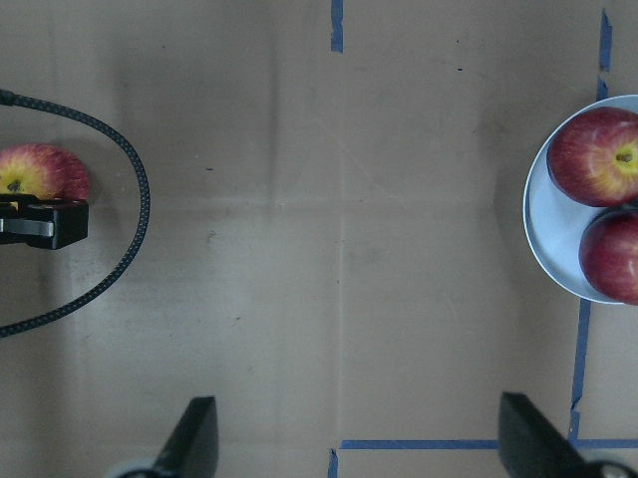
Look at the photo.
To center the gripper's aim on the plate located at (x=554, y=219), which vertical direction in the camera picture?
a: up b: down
a
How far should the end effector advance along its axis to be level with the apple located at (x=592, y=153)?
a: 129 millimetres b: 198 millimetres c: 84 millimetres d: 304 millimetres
b
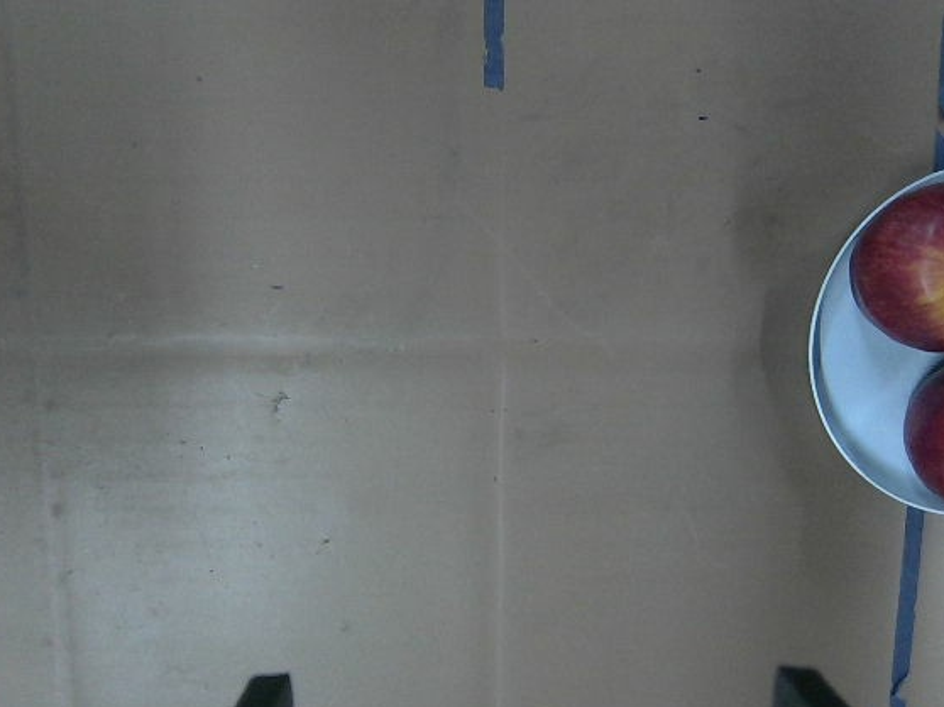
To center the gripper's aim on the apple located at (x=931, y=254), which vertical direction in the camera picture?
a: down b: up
b
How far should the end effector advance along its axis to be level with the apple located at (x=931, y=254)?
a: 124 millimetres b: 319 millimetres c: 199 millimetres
c
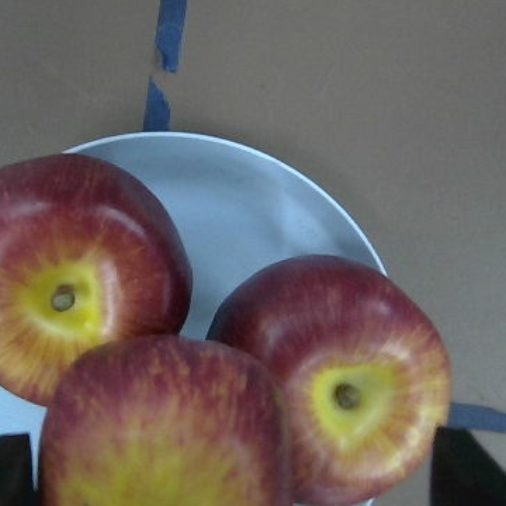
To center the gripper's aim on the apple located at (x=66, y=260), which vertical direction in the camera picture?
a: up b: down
a
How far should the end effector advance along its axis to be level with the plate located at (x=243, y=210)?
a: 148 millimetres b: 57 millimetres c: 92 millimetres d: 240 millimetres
c
